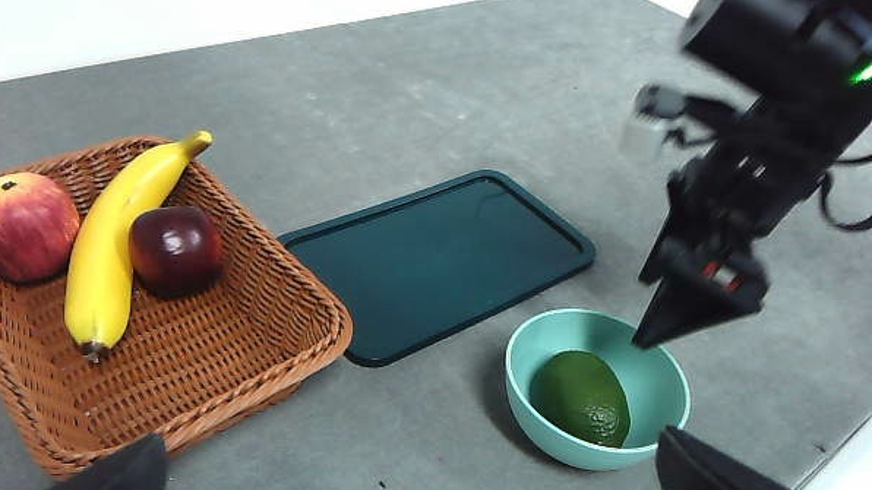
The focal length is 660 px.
Query: Would swinging the camera right bring the banana closer to the middle of the image?
[1] yes
[2] no
Result: 2
Query: If the banana is the target, which direction of camera turn would correct the aim, left or right?
[1] right
[2] left
Result: 2
Query: Should a centred tool travel away from or towards the left side of the frame to grab the red apple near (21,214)?
[1] towards
[2] away from
Result: 1
Query: If the gripper shifted slightly right, as seen from its camera, would its distance to the red apple become larger or smaller?
[1] smaller
[2] larger
Result: 2
